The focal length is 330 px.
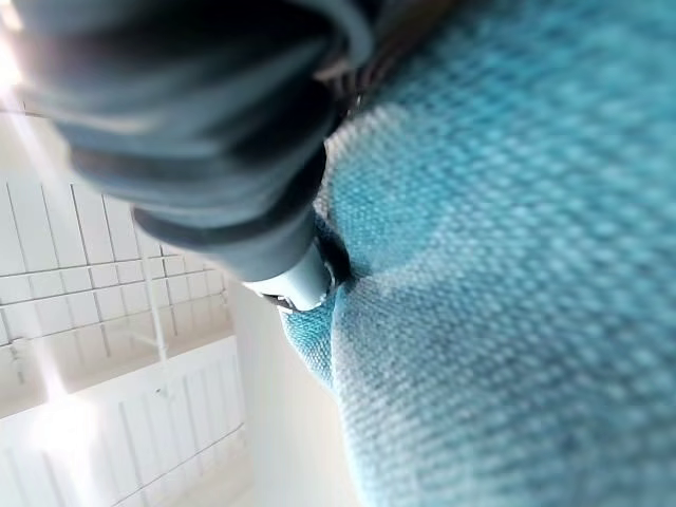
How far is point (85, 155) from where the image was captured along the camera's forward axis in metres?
0.061

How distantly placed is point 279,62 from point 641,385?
0.069 m

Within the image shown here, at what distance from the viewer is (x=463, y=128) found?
0.066 metres

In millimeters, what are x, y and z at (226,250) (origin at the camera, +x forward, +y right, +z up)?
(77, -22, 4)

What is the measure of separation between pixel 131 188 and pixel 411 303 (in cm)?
6.8

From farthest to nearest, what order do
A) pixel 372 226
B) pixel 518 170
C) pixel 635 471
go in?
1. pixel 372 226
2. pixel 518 170
3. pixel 635 471

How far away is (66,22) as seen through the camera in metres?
0.041

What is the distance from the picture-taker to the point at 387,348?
8.8cm

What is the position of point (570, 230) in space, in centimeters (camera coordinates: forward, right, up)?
(6.3, 4.7, 0.7)

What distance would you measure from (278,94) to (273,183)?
0.049 feet

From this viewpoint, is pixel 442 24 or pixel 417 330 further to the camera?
pixel 417 330

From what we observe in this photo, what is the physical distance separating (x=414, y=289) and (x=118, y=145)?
0.234 feet

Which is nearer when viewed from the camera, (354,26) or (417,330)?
(354,26)

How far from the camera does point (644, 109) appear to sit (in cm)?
5.3

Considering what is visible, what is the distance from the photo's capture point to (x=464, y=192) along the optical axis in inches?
2.72

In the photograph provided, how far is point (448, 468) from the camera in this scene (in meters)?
0.064

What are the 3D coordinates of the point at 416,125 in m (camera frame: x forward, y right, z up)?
(0.074, 0.021, 0.032)

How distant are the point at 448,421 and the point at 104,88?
0.080 m

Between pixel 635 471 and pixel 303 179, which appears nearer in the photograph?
pixel 635 471

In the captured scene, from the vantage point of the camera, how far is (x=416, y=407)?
73 millimetres

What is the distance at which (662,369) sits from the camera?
4.6 centimetres

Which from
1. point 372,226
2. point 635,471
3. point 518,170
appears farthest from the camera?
point 372,226

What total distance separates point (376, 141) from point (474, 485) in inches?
3.07
